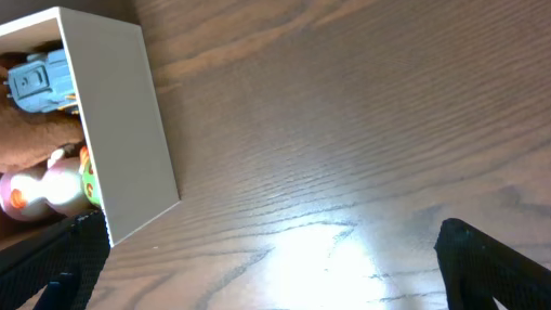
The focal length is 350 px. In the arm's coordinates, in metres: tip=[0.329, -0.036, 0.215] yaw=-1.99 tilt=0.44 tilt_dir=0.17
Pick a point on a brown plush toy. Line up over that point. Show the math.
Brown plush toy: at (9, 137)
Going straight down, the gripper lands at: (335, 135)
Gap right in the picture ≈ -0.289 m
Gap up in the picture ≈ -0.003 m
Picture right, in the arm's axes = (cos(yaw), sin(yaw)) = (cos(-1.99), sin(-1.99)) = (-0.407, -0.913)
Picture up, in the arm's axes = (-sin(yaw), cos(yaw)) = (0.913, -0.407)
Move = gap right × picture right + gap up × picture up = -0.289 × (-0.407, -0.913) + (-0.003) × (0.913, -0.407) = (0.115, 0.265) m
New position = tip + move = (0.329, -0.036) + (0.115, 0.265) = (0.444, 0.229) m
Length of the move = √(0.115² + 0.265²) = 0.289 m
Lined up before the move (within 0.02 m)? 0.289 ≥ 0.02, so no
